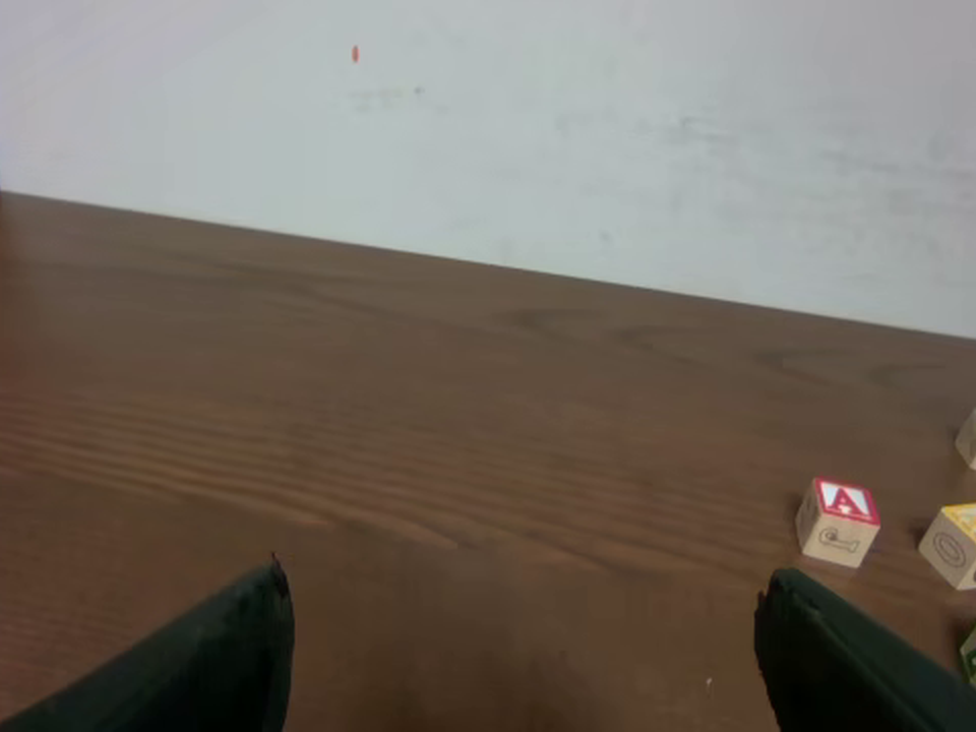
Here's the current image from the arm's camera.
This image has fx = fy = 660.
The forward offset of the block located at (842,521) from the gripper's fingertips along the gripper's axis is 18.8cm.
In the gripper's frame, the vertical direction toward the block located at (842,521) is down.
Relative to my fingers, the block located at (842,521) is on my right.
